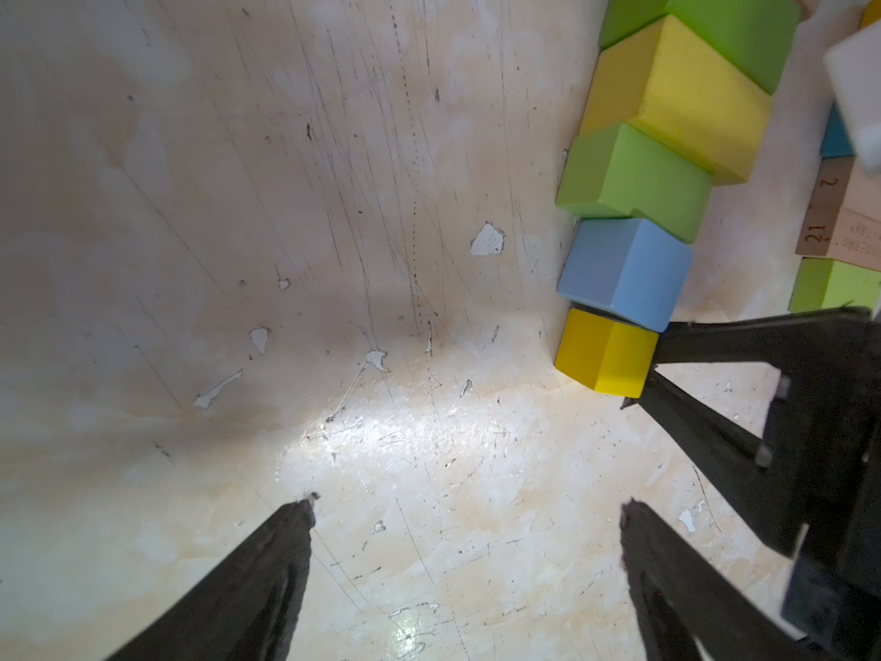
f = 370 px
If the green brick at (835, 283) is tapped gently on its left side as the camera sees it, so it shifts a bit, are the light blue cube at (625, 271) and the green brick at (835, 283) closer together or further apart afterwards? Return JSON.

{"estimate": "further apart"}

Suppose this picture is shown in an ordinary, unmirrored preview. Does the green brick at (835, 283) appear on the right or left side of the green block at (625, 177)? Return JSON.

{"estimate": "right"}

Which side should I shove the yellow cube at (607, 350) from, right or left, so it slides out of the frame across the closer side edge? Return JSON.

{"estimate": "left"}

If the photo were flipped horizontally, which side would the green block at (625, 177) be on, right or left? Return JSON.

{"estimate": "left"}

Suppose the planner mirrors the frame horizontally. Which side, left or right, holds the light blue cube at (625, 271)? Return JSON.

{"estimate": "left"}

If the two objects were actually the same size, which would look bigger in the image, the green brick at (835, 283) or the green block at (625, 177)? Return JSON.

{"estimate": "the green block"}

